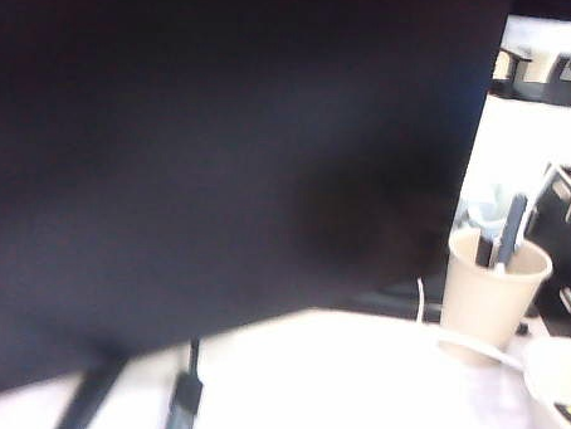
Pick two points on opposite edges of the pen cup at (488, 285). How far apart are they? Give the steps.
Actual size ~ 6.4 cm
Opposite edges: (448, 270), (531, 301)
Size in the image = sqrt((531 - 448)**2 + (301 - 270)**2) = 89 px
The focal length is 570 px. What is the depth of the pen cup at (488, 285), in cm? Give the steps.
Distance = focal length * actual size / size in the image = 570 * 6.4 / 89 = 41.0 cm
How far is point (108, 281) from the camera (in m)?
0.329
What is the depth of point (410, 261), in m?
0.462
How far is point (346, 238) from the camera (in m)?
0.412
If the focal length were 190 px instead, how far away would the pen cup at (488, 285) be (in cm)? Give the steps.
Distance = focal length * actual size / size in the image = 190 * 6.4 / 89 = 13.7 cm
